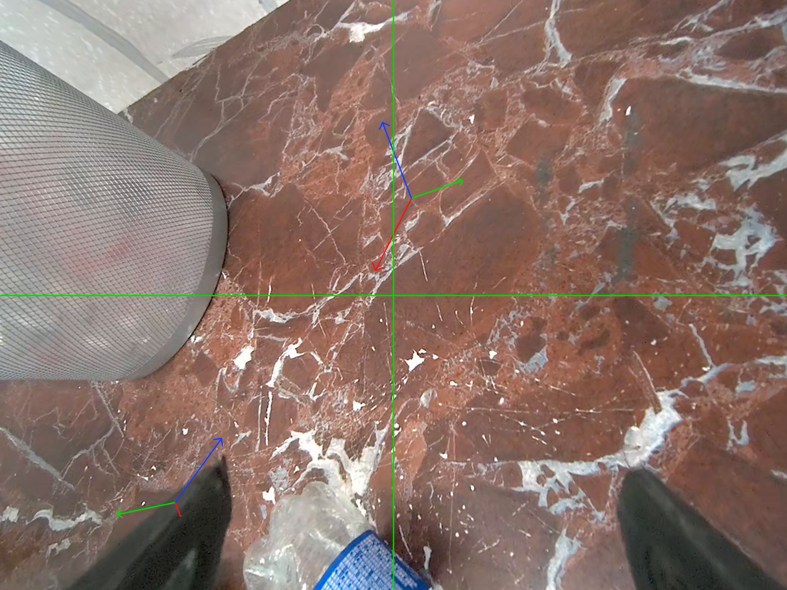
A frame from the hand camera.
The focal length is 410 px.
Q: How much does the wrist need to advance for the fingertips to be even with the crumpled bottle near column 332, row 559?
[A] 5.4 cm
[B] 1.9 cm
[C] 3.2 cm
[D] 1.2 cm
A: [A] 5.4 cm
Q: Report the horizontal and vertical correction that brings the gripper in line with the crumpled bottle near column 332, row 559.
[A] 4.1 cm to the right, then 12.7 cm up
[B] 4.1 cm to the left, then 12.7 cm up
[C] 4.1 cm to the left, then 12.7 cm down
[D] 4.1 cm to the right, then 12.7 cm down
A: [C] 4.1 cm to the left, then 12.7 cm down
